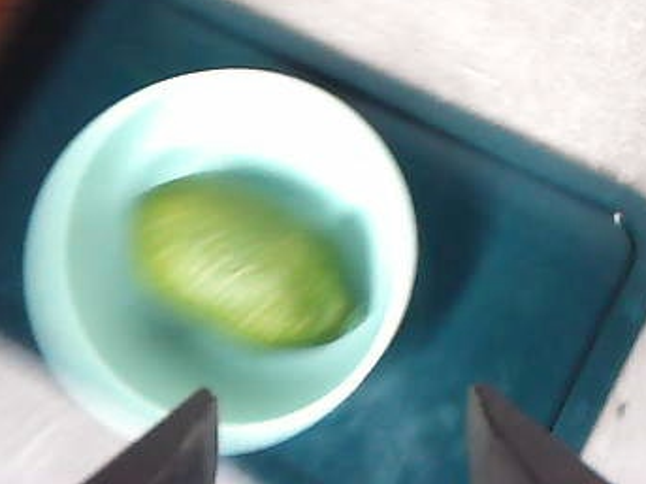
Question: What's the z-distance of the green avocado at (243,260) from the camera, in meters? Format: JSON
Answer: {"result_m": 0.273}

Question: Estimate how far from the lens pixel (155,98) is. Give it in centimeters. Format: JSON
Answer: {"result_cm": 28.0}

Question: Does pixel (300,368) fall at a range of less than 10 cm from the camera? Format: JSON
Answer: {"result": false}

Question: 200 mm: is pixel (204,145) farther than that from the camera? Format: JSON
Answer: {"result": true}

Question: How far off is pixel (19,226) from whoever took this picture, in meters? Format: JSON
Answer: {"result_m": 0.340}

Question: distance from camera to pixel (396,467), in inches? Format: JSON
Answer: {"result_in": 12.1}

